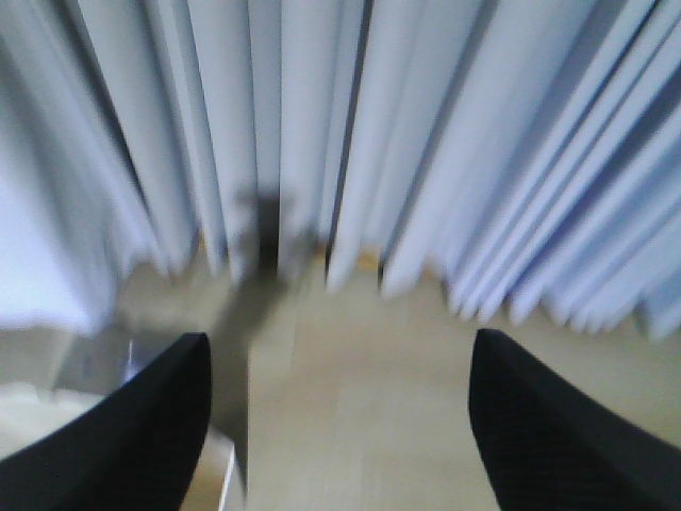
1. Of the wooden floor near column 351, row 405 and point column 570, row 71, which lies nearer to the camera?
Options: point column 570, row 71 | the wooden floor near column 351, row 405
point column 570, row 71
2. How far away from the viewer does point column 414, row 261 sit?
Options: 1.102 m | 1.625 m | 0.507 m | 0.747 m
1.102 m
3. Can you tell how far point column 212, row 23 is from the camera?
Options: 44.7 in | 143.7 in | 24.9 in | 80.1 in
24.9 in
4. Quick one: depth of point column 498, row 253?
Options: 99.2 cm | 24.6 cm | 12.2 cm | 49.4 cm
99.2 cm
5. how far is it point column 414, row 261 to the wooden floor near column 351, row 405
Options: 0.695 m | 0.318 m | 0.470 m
0.318 m
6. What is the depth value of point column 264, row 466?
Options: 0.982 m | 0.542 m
0.982 m
